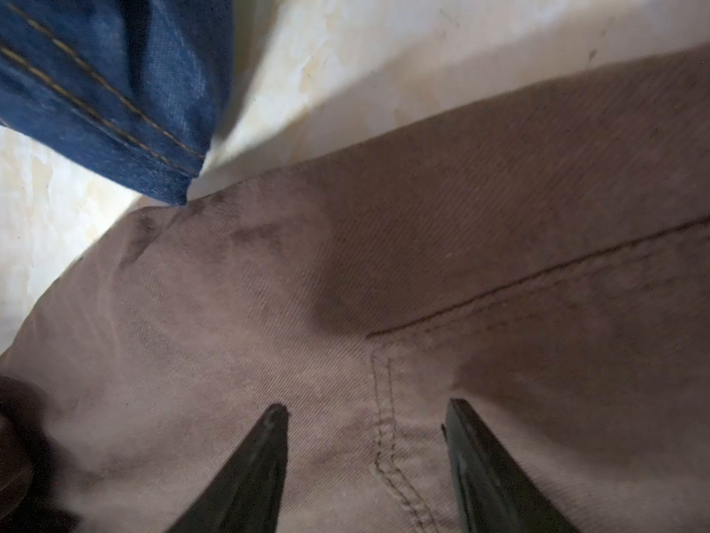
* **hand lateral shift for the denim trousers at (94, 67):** left: 66 mm
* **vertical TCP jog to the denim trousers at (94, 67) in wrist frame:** up: 93 mm
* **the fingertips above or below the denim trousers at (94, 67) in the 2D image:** below
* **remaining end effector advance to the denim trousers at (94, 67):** 23 mm
